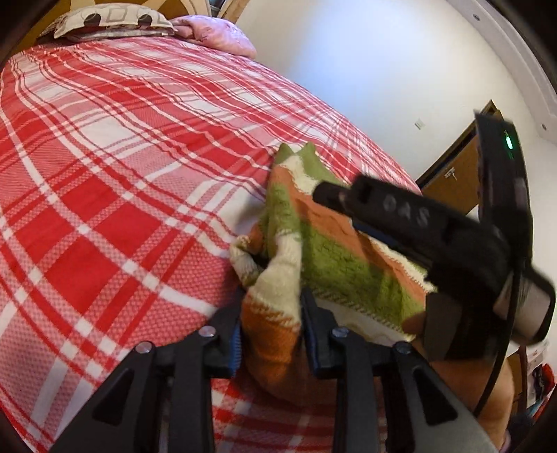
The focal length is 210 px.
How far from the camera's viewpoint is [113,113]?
147 millimetres

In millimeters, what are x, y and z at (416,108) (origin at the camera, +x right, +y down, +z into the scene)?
(1465, -1303, 1487)

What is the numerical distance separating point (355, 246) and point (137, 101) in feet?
0.94

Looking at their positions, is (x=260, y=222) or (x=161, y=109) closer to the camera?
(x=260, y=222)

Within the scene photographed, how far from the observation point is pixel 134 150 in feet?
0.45

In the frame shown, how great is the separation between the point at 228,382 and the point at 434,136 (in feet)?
8.42

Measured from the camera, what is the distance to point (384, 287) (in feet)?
0.54

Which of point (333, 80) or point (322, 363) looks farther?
point (333, 80)

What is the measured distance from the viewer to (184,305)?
0.308 feet

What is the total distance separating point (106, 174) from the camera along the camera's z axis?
11.1cm

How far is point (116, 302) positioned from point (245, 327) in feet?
0.20

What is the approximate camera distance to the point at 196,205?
138 mm

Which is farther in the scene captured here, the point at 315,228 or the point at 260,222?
the point at 315,228

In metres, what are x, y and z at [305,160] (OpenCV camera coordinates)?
(0.035, -0.083, 0.217)

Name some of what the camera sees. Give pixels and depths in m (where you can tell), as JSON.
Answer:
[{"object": "brown door", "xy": [456, 174]}, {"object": "small knitted sweater", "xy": [327, 251], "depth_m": 0.153}]

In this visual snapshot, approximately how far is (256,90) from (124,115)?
382mm

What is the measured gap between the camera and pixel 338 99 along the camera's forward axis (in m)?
1.72

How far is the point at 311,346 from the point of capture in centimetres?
7.7
